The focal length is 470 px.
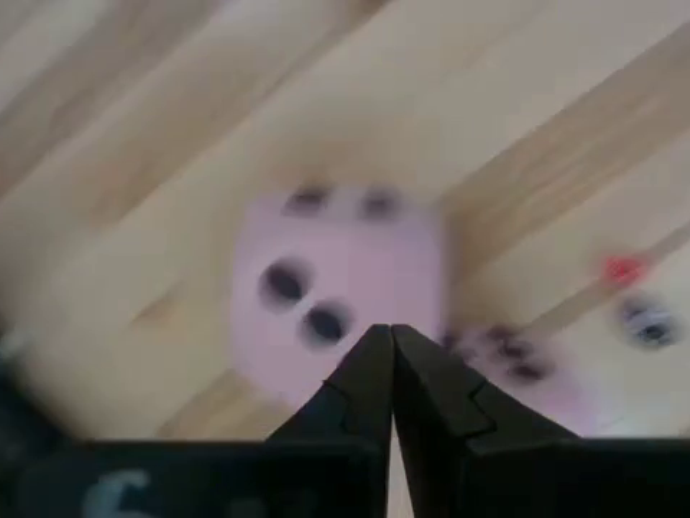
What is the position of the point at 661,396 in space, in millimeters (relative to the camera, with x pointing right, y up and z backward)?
(192, -83, -275)

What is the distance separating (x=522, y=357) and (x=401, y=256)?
91 millimetres

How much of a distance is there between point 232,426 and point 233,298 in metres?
0.14

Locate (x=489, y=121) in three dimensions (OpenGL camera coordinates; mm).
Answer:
(71, 67, -226)

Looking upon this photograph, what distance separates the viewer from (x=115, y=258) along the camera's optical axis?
0.802ft

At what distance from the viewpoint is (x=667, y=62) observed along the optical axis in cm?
21.9

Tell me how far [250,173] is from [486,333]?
148 millimetres

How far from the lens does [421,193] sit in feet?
0.78

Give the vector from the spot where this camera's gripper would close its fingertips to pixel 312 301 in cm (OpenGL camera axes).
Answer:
(-2.3, 0.5, -5.9)

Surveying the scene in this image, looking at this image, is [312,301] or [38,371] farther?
[38,371]

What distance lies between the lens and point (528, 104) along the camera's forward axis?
0.22 m

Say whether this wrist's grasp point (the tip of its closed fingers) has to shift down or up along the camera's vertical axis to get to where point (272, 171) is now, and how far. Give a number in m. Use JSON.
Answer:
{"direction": "up", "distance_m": 0.063}

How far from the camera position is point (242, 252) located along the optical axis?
0.17m

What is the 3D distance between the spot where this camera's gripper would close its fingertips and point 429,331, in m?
0.07

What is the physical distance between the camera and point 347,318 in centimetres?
17.0

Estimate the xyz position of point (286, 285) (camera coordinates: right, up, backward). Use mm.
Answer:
(-21, -10, -166)

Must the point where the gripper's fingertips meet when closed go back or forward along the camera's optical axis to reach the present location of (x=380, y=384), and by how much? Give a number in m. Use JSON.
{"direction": "back", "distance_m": 0.035}

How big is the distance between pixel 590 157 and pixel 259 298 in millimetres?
180

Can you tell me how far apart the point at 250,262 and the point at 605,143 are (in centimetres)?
18.6

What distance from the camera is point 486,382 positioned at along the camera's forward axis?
75 millimetres

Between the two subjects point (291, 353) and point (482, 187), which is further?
point (482, 187)

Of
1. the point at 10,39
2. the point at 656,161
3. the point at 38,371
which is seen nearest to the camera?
the point at 10,39

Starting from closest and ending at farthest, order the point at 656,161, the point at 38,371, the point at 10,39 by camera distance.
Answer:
the point at 10,39 < the point at 656,161 < the point at 38,371

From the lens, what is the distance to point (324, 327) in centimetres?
17.1

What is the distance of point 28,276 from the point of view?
0.25m

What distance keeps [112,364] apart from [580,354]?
0.27 m

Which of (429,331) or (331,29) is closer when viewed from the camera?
(429,331)
